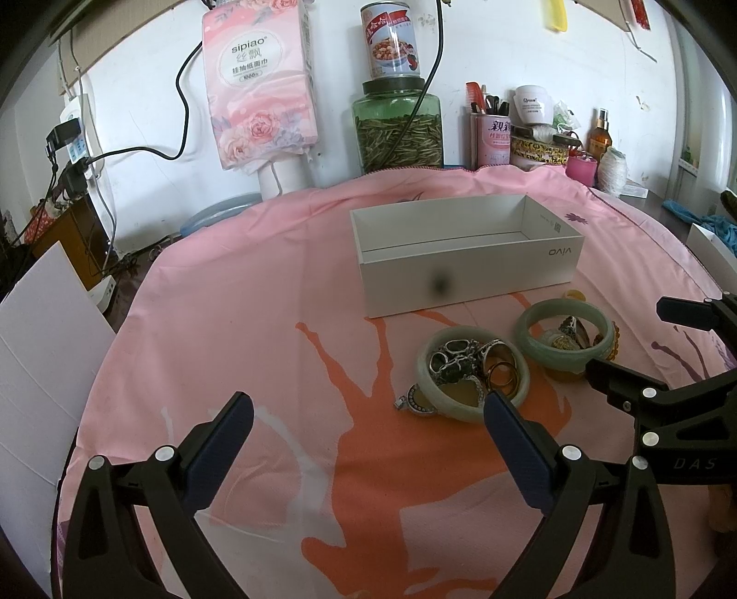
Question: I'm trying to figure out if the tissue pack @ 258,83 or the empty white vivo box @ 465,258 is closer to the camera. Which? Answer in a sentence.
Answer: Of the tissue pack @ 258,83 and the empty white vivo box @ 465,258, the one in front from the camera's view is the empty white vivo box.

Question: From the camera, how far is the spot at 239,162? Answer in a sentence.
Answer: The spot at 239,162 is at a depth of 28.6 centimeters.

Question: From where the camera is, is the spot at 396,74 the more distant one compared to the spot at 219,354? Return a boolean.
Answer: True

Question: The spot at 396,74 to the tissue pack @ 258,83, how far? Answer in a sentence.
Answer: Taking depth into account, the spot at 396,74 and the tissue pack @ 258,83 are 16.8 centimeters apart.

